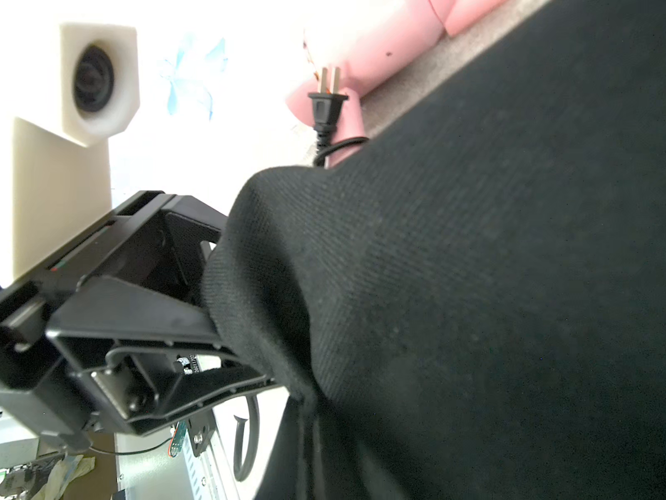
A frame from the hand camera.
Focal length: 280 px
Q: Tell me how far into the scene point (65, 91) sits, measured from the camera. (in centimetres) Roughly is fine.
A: The depth is 7cm.
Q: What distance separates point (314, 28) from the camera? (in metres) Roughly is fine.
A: The depth is 0.20m.
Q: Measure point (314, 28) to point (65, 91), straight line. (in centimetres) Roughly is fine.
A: That's roughly 18cm.
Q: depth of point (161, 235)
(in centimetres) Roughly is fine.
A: It's 13cm away.
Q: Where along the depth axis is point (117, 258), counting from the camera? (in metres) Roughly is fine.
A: 0.11m, roughly.
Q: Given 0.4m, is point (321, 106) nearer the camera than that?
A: Yes
